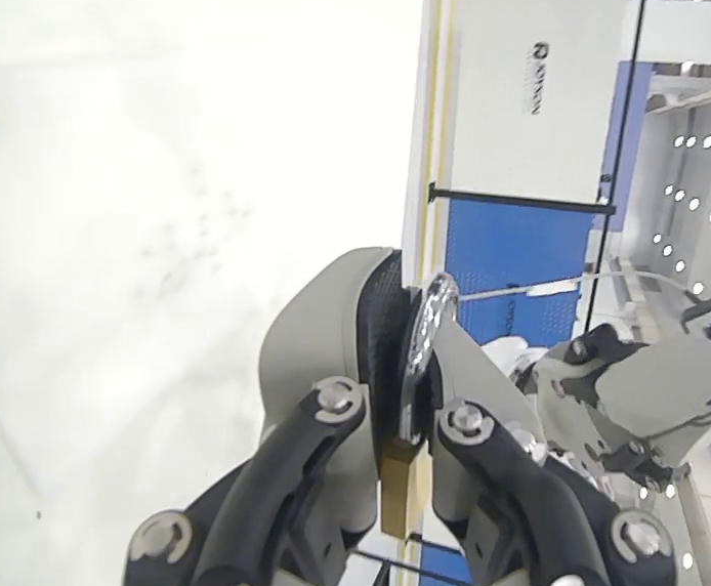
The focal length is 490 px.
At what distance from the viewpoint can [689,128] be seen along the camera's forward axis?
8663mm

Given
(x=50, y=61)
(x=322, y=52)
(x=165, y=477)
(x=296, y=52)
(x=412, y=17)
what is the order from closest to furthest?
(x=50, y=61)
(x=165, y=477)
(x=296, y=52)
(x=322, y=52)
(x=412, y=17)

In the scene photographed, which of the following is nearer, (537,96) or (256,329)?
(256,329)

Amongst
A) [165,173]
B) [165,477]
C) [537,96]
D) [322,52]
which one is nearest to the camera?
[165,173]

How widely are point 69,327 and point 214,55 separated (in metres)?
0.18

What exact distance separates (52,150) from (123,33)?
7.1 cm

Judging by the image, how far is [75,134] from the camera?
24.3 cm

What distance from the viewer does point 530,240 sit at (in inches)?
120.57

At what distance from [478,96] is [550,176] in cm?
65.9

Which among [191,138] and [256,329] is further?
[256,329]

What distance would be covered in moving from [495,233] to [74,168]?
3104 mm

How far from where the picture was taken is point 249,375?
1.428 feet

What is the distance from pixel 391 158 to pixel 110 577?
53.9 centimetres

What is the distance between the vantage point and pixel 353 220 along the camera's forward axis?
583 millimetres

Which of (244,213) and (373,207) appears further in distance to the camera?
(373,207)

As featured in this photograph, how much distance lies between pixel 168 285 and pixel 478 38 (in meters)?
3.04

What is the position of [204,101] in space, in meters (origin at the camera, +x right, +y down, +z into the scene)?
(-0.094, -0.119, 0.316)

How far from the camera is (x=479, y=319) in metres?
3.38

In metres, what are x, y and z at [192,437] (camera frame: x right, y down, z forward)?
(-0.122, 0.109, 0.379)

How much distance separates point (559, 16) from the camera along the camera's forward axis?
8.459 feet

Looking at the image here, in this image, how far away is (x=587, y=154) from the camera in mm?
2737

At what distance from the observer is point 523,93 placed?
279.6 cm

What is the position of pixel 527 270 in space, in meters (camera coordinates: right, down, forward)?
(1.129, -0.146, 3.124)
